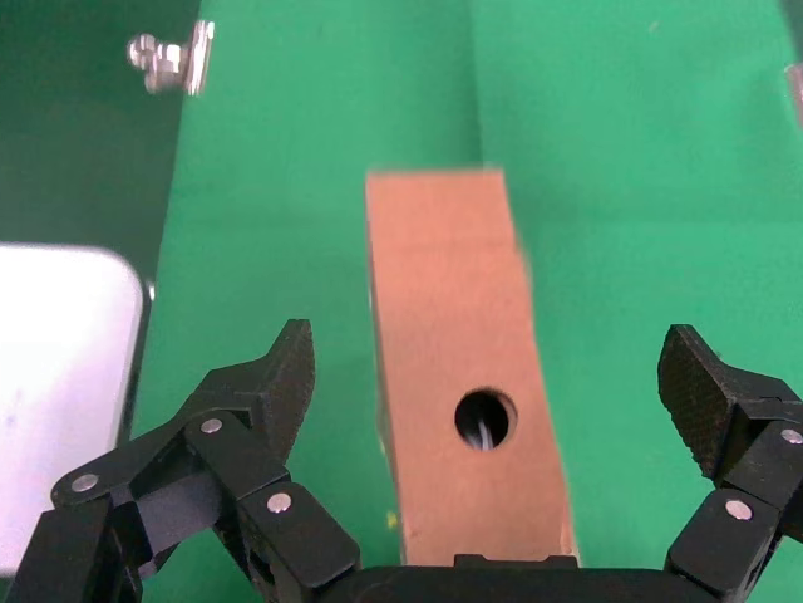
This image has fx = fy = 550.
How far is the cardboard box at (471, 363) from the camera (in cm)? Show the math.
Real size ~ 5.0 cm
Edges: (381, 379), (537, 353)
Apparent size = sqrt((537 - 381)**2 + (379 - 353)**2) = 158 px
Depth = focal length * real size / apparent size = 550 * 5.0 / 158 = 17.4 cm
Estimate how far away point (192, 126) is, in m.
0.518
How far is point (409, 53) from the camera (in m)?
0.553
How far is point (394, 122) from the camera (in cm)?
52.3
